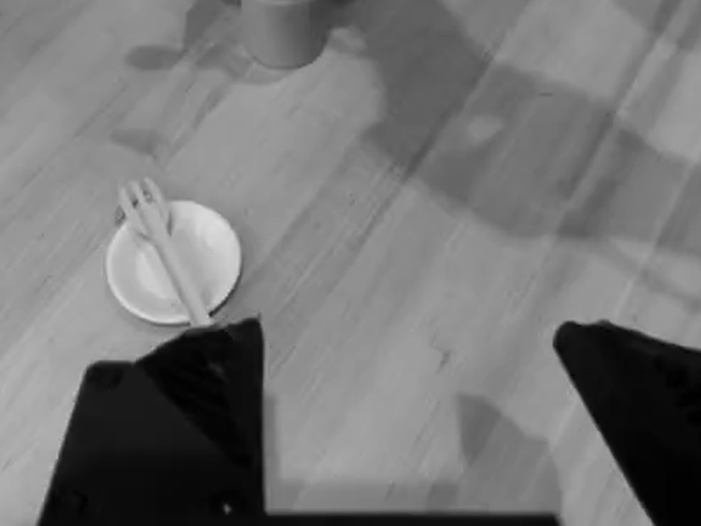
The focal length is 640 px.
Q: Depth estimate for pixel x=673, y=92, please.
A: approx. 46.8 centimeters
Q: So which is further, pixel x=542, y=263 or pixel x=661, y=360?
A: pixel x=542, y=263
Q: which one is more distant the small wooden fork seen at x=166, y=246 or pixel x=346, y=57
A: pixel x=346, y=57
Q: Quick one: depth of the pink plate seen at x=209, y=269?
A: approx. 37.3 centimeters
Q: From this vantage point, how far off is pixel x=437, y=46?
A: approx. 46.8 centimeters
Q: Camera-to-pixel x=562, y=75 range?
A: approx. 46.7 centimeters
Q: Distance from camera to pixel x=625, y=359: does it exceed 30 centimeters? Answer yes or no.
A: no
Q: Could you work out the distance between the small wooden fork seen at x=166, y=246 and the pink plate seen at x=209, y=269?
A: approx. 2.8 centimeters
